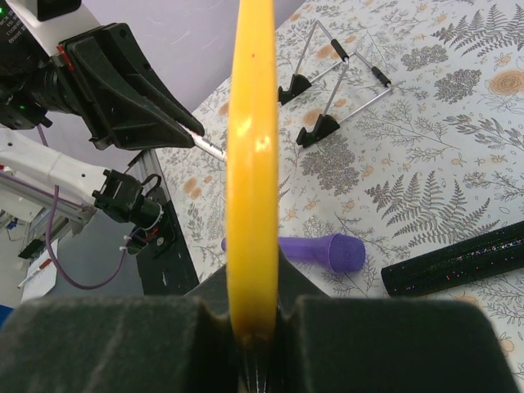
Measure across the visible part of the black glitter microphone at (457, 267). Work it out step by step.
True size: about 3.7 cm
Edge pixels: (451, 246), (462, 283)
Size in the image = sqrt((462 - 451)^2 + (283 - 246)^2) = 39 px
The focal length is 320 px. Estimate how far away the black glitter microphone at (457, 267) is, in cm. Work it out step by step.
Depth = focal length * true size / size in the image = 320 * 3.7 / 39 = 30.4 cm
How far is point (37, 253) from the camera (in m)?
1.04
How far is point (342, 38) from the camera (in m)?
0.66
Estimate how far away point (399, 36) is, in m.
0.56
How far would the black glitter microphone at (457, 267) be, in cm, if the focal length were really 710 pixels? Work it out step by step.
Depth = focal length * true size / size in the image = 710 * 3.7 / 39 = 67.4 cm
